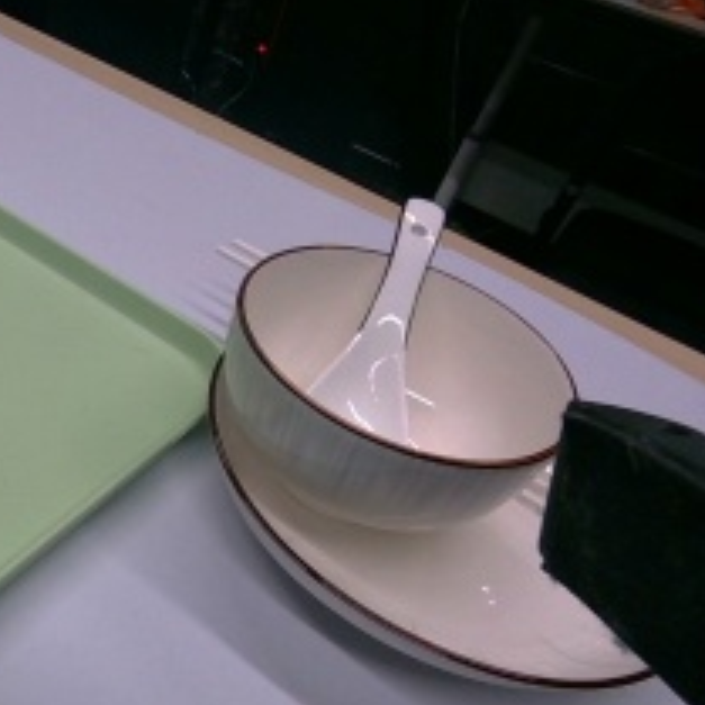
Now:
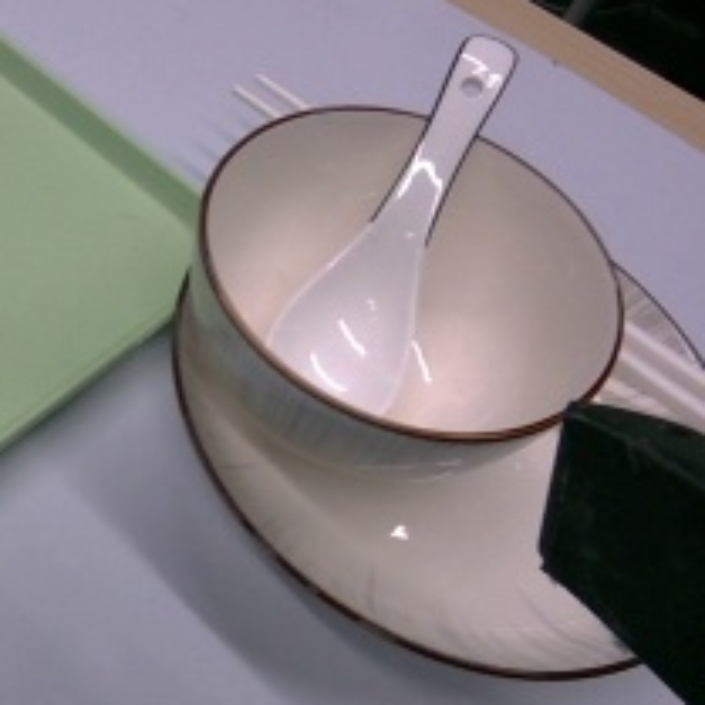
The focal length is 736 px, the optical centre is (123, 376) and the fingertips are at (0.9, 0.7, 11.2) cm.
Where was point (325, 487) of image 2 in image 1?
[355, 553]
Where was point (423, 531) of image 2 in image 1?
[441, 585]
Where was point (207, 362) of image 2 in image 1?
[247, 447]
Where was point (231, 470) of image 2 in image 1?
[281, 532]
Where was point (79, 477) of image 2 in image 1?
[135, 561]
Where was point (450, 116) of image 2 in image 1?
[407, 251]
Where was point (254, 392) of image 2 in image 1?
[305, 448]
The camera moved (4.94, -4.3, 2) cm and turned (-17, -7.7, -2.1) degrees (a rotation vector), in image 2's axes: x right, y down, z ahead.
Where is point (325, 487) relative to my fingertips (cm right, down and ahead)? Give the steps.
Same point in image 1: (355, 553)
Lens distortion: small
Without the rotation = (355, 553) rotated by (17, 7.7, 2.1) degrees = (458, 345)
Disparity in y = 345 - 487 = -142 px
Pixels from centre = 345 - 376 = -31 px
Depth = (focal length * move down - pixels from centre * move ahead) / disparity = (736 * (-4.3) - (-31) * 2) / (-142) = (-3164.8 - (-62)) / (-142) = -3102.8 / (-142) = 21.9 cm
Right of the camera = (x - centre x) * depth / focal length = (325 - 123) * 21.9 / 736 = 6.0 cm
Down from the camera = (y - centre y) * depth / focal length = (487 - 376) * 21.9 / 736 = 3.3 cm
From the fingertips = (right, down, depth) - fingertips = (6.0, 3.3, 21.9) - (0.9, 0.7, 11.2) = (5.1, 2.6, 10.7) cm
Between the fingers? no
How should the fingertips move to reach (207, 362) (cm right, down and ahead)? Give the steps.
Same point in image 1: (247, 447)
Lens distortion: small
Without the rotation = (247, 447) rotated by (17, 7.7, 2.1) degrees = (356, 231)
Disparity in x = 356 - 207 = 149 px
Pixels from centre = 356 - 123 = 233 px
Depth = (focal length * move right - pixels from centre * move ahead) / disparity = (736 * 4.94 - 233 * 2) / 149 = (3635.84 - 466) / 149 = 3169.84 / 149 = 21.3 cm
Right of the camera = (x - centre x) * depth / focal length = (207 - 123) * 21.3 / 736 = 2.4 cm
Down from the camera = (y - centre y) * depth / focal length = (362 - 376) * 21.3 / 736 = -0.4 cm
From the fingertips = (right, down, depth) - fingertips = (2.4, -0.4, 21.3) - (0.9, 0.7, 11.2) = (1.5, -1.1, 10.1) cm
Between the fingers? no
